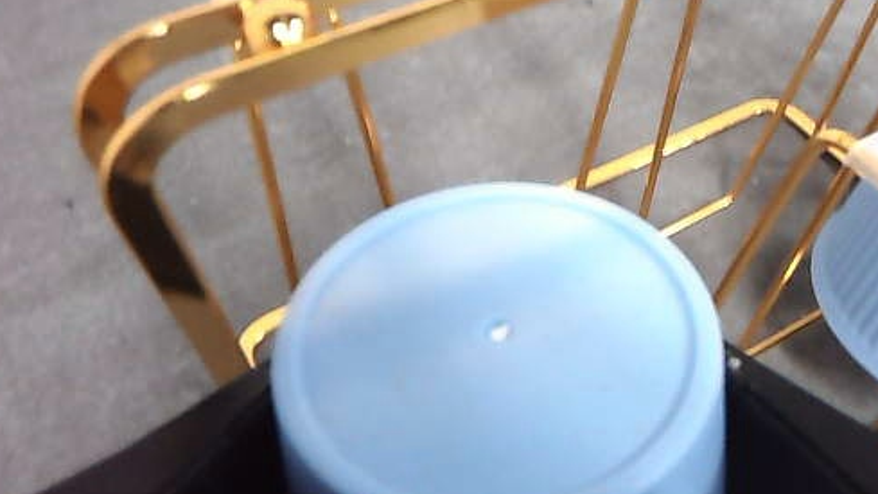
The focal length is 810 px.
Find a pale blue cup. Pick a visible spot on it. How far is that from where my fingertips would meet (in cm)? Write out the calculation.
Where the fingertips would meet: pixel (505, 370), depth ~ 13.3 cm
Pale blue cup: pixel (498, 361), depth ~ 9.9 cm
Ahead = object depth - fingertip depth = 9.9 - 13.3 = -3.4 cm
Right of the fingertips ~ -0.1 cm
Down from the fingertips ~ -0.8 cm
Straight-line distance = sqrt(ahead**2 + right**2 + down**2) = sqrt((-3.4)**2 + (-0.1)**2 + (-0.8)**2) = 3.5 cm
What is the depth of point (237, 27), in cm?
10.4
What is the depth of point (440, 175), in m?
0.304
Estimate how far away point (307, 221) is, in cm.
29.2
